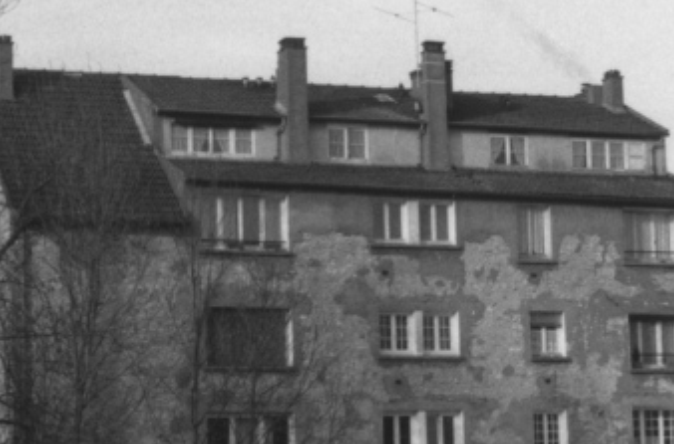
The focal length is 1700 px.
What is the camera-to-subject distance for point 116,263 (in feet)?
131

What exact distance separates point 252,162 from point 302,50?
3517 millimetres

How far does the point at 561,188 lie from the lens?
46.7m

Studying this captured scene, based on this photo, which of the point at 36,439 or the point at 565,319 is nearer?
the point at 36,439

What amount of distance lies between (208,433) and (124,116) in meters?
9.94

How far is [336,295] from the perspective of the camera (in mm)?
43898

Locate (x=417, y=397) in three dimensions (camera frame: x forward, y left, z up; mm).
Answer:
(44184, -2105, -4573)

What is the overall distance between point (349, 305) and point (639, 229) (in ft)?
29.8

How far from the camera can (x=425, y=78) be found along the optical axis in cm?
4739

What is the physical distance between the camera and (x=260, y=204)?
44.2m

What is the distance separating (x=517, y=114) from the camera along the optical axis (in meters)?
49.3

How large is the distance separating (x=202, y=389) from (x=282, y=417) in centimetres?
224

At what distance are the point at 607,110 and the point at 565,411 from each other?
1044 cm

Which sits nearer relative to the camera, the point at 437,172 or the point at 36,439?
the point at 36,439

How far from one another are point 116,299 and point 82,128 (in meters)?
5.75

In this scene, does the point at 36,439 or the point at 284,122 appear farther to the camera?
the point at 284,122

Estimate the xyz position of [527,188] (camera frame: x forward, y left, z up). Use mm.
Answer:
(46198, -5166, 916)

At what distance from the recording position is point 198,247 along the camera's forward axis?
42.5m

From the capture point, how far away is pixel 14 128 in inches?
1743

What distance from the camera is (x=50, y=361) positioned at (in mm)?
36683

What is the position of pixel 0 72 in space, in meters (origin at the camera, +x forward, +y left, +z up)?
(45.37, 8.94, 3.97)
